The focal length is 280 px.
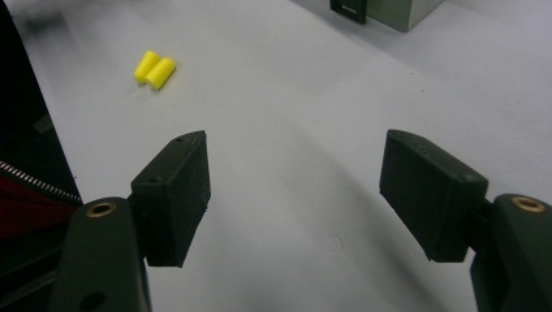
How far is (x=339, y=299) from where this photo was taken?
11.6 cm

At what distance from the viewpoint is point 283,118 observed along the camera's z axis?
0.164m

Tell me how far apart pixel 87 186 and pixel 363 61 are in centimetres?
19.3

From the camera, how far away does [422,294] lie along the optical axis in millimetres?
108

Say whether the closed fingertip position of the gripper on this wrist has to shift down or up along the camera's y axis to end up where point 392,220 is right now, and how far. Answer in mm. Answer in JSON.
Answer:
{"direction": "down", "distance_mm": 22}

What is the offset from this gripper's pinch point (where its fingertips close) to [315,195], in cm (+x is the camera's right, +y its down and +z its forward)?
(1.1, 1.3, 2.6)

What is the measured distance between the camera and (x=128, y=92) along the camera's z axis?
0.217 metres

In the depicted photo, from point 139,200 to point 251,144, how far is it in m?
0.098

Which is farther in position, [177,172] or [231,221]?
[231,221]

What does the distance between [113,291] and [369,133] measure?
5.00 inches

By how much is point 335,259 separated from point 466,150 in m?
0.077

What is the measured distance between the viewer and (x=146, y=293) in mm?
51

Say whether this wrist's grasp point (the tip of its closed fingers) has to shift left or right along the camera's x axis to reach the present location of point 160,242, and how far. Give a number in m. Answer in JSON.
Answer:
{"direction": "left", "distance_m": 0.038}

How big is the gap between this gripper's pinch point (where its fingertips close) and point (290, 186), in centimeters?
3.3

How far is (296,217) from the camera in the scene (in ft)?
0.448

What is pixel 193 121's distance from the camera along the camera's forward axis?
0.184 m

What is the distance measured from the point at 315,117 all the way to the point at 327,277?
0.082 metres

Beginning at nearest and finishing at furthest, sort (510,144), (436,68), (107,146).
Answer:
(510,144), (436,68), (107,146)

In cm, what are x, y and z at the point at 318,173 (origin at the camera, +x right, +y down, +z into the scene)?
(2.2, 0.9, 14.3)

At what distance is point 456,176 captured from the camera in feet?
0.226

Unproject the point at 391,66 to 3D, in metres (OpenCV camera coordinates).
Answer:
(0.065, -0.050, 0.158)

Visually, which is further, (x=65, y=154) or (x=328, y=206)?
(x=65, y=154)

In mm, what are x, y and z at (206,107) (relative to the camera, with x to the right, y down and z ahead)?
(-46, -32, 186)

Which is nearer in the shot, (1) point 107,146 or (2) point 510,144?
(2) point 510,144

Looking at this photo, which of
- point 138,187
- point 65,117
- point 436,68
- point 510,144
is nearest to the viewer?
point 138,187

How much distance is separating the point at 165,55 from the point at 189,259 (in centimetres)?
16.1

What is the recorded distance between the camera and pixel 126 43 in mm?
249
